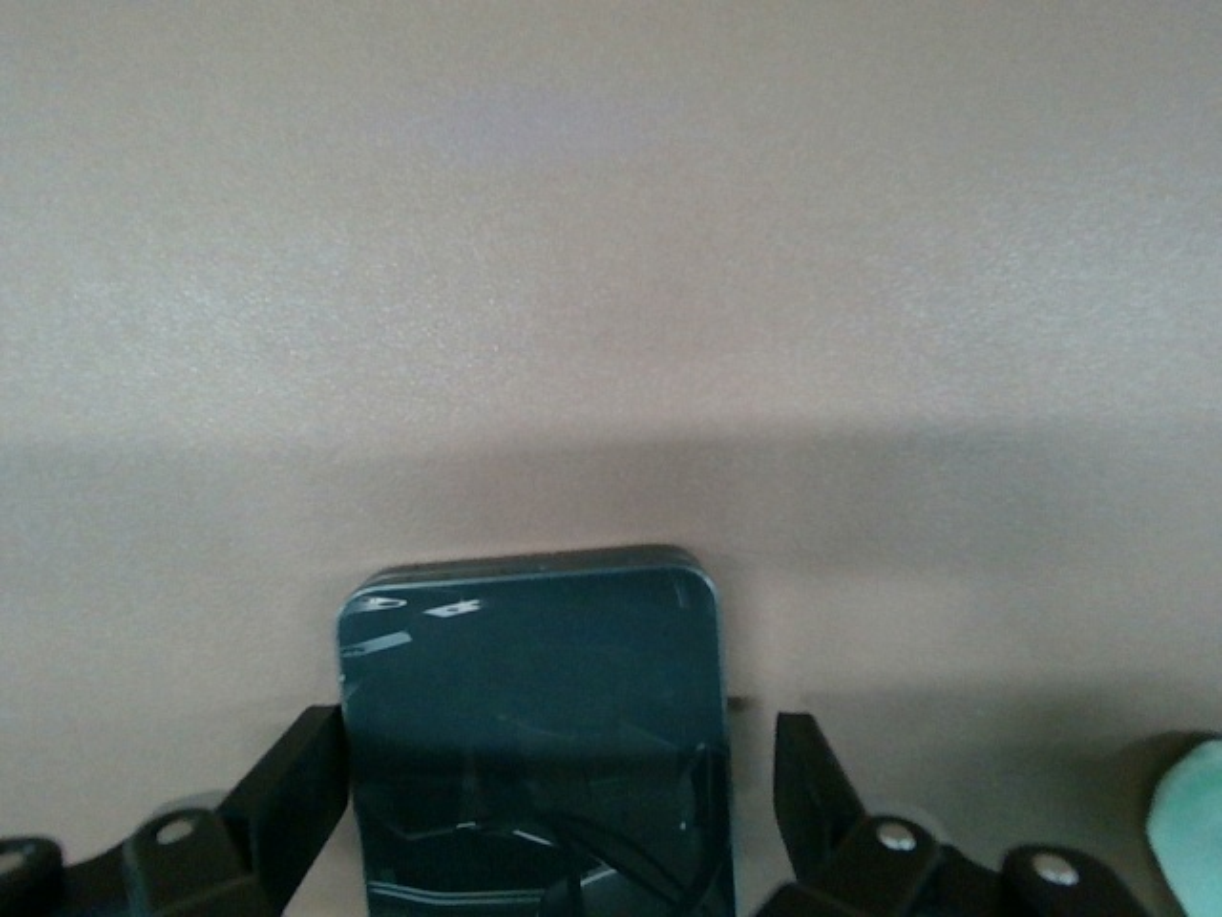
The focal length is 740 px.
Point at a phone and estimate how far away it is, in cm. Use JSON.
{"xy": [537, 698], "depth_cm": 13.9}
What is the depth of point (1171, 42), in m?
0.148
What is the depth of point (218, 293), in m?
0.146
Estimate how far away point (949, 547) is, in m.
0.153
